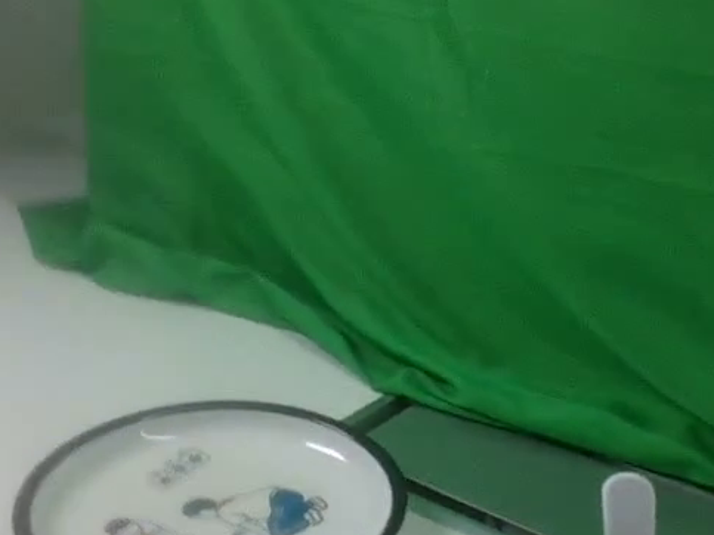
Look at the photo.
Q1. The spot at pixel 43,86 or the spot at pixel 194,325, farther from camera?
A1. spot at pixel 43,86

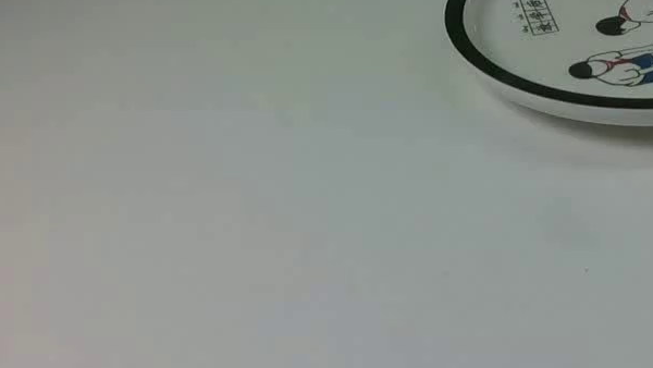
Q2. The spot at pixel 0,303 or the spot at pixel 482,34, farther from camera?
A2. spot at pixel 482,34

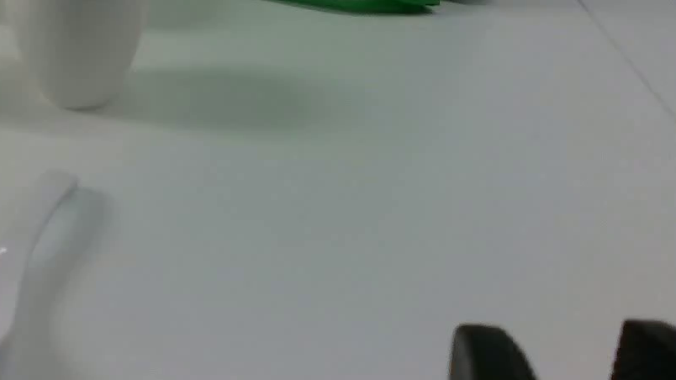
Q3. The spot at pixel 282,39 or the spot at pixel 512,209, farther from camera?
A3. spot at pixel 282,39

